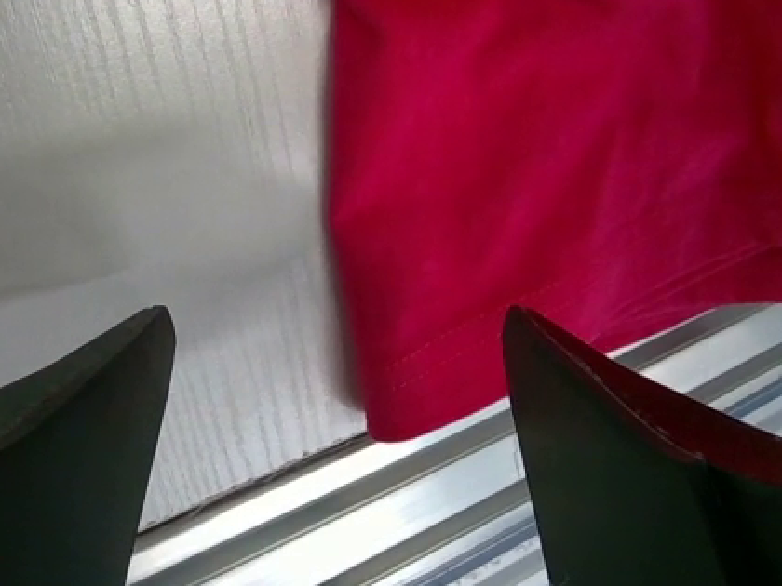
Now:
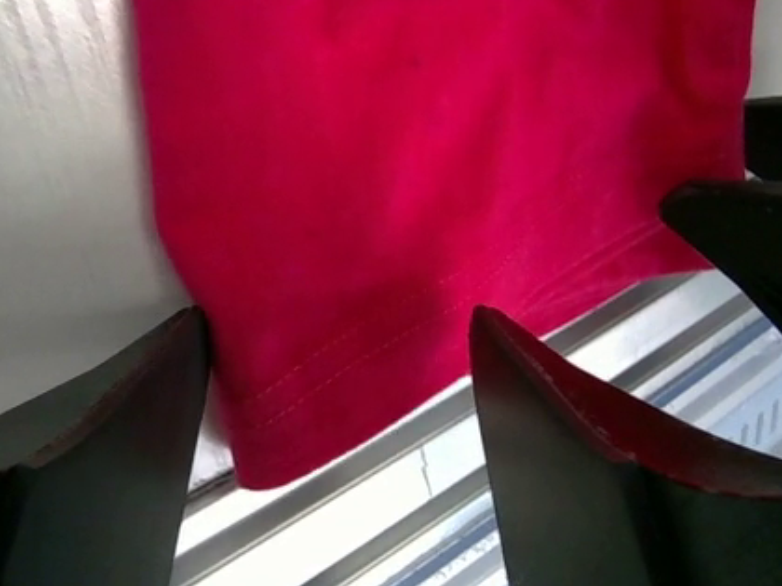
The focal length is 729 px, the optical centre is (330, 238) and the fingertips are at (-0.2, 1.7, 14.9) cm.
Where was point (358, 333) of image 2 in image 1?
[477, 323]
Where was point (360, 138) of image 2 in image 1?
[492, 168]
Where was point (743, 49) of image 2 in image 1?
out of view
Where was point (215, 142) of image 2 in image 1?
[383, 164]
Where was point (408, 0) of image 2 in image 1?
[539, 61]
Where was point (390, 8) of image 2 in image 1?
[524, 66]
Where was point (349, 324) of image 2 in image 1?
[469, 317]
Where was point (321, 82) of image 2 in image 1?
[467, 123]
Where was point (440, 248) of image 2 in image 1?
[546, 260]
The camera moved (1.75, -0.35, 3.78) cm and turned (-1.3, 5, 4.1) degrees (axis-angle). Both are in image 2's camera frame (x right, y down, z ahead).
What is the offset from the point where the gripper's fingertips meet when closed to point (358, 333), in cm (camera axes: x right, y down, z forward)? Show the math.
Match in image 1: (477, 323)
Lens distortion: small
Corrected for the turn = (477, 323) rotated by (1.3, -5, -4.1) degrees = (417, 297)
Shift in x = 417 - 358 = 59 px
Pixels from centre = 417 - 330 = 87 px
Depth = (focal length * move right - pixels from centre * move ahead) / shift = (729 * 1.75 - 87 * 3.78) / 59 = (1275.75 - 328.86) / 59 = 946.89 / 59 = 16.0 cm
Right of the camera = (x - centre x) * depth / focal length = (358 - 330) * 16.0 / 729 = 0.6 cm
Down from the camera = (y - centre y) * depth / focal length = (333 - 238) * 16.0 / 729 = 2.1 cm
Offset = (right, down, depth) - fingertips = (0.6, 2.1, 16.0) - (-0.2, 1.7, 14.9) = (0.8, 0.4, 1.1) cm
Between the fingers? maybe
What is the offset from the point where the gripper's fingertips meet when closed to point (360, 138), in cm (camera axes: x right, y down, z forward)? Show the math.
Match in image 1: (492, 168)
Lens distortion: small
Corrected for the turn = (492, 168) rotated by (1.3, -5, -4.1) degrees = (421, 143)
Shift in x = 421 - 360 = 61 px
Pixels from centre = 421 - 330 = 91 px
Depth = (focal length * move right - pixels from centre * move ahead) / shift = (729 * 1.75 - 91 * 3.78) / 61 = (1275.75 - 343.98) / 61 = 931.77 / 61 = 15.3 cm
Right of the camera = (x - centre x) * depth / focal length = (360 - 330) * 15.3 / 729 = 0.6 cm
Down from the camera = (y - centre y) * depth / focal length = (138 - 238) * 15.3 / 729 = -2.1 cm
Offset = (right, down, depth) - fingertips = (0.6, -2.1, 15.3) - (-0.2, 1.7, 14.9) = (0.8, -3.8, 0.4) cm
Between the fingers? no
